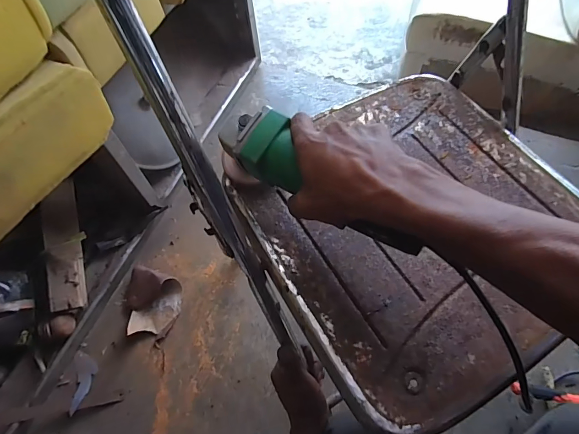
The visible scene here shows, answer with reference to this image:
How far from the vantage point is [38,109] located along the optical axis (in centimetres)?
47.4

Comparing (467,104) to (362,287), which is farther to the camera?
(467,104)

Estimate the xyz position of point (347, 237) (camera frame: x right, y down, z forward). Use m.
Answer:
(0.068, 0.023, 0.400)

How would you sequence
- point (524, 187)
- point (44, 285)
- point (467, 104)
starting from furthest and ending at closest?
1. point (44, 285)
2. point (467, 104)
3. point (524, 187)

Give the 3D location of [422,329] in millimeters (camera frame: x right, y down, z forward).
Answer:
(132, 112, 342)

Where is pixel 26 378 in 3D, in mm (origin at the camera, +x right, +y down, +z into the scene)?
(-487, 301, 710)

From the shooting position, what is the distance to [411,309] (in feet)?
1.157

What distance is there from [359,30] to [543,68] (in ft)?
2.361

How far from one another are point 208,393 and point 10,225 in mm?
438

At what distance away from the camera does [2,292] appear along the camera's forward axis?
2.250ft

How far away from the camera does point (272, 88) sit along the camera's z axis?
3.646 ft

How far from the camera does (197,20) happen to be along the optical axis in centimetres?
99.7

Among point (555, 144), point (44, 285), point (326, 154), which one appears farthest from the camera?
point (555, 144)

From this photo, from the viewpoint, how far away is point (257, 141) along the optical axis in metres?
0.352

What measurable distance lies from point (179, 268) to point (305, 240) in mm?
517

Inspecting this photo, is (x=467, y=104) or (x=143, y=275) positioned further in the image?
(x=143, y=275)

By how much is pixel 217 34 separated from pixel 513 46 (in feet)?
2.820

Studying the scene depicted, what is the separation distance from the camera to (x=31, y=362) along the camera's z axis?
0.716 meters

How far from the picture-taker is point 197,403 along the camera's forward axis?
0.693 m

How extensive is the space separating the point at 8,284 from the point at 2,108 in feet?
1.309

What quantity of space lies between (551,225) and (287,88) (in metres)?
0.998

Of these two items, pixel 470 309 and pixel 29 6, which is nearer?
pixel 470 309

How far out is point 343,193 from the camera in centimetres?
27.7
